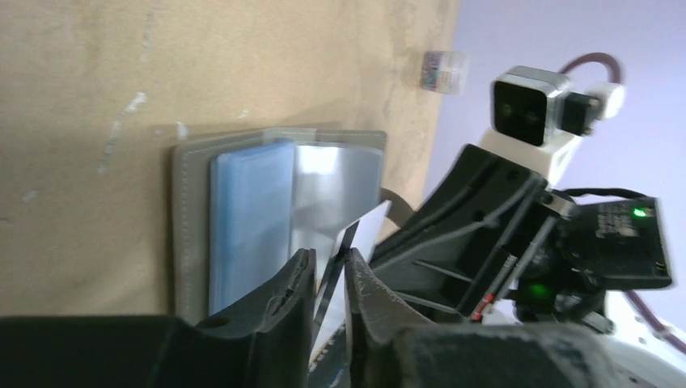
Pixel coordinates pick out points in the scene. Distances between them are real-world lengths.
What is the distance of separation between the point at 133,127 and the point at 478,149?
0.632 ft

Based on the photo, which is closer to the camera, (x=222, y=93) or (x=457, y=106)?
(x=222, y=93)

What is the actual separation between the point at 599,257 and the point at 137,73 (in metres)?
0.28

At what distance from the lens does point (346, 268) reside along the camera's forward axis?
0.12m

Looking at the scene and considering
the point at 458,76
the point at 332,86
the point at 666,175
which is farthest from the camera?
the point at 666,175

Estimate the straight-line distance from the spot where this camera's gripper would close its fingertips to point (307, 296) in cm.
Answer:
4.4

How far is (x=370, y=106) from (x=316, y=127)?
4.24 inches

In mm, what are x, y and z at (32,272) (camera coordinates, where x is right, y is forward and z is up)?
(-91, 99, -22)

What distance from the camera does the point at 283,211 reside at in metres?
0.19

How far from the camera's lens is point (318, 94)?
0.23 meters

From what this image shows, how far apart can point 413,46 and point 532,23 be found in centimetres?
34.4

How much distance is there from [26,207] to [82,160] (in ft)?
0.06

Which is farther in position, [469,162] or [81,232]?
[469,162]

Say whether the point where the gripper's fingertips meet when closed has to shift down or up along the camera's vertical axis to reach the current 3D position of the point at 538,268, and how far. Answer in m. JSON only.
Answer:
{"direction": "down", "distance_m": 0.030}

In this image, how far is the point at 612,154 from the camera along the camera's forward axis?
0.60 meters

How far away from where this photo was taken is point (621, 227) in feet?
0.76

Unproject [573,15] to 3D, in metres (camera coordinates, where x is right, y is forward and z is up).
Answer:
(0.385, 0.589, 0.311)

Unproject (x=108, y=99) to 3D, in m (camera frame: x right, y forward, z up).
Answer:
(-0.075, 0.107, 0.030)

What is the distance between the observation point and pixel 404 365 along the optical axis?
1.19 inches

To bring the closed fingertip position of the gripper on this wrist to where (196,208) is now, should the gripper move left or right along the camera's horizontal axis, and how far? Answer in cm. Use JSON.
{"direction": "left", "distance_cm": 5.9}

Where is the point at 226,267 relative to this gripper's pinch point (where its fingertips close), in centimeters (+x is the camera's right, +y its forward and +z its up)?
(-4.6, 0.6, -0.6)

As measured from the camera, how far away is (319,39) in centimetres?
21.5

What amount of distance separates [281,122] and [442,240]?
4.47 inches

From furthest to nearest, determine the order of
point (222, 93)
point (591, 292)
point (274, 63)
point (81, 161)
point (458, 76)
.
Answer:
point (458, 76) → point (591, 292) → point (274, 63) → point (222, 93) → point (81, 161)

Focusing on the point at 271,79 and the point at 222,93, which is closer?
the point at 222,93

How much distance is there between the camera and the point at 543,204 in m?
0.21

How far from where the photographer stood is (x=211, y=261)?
154 millimetres
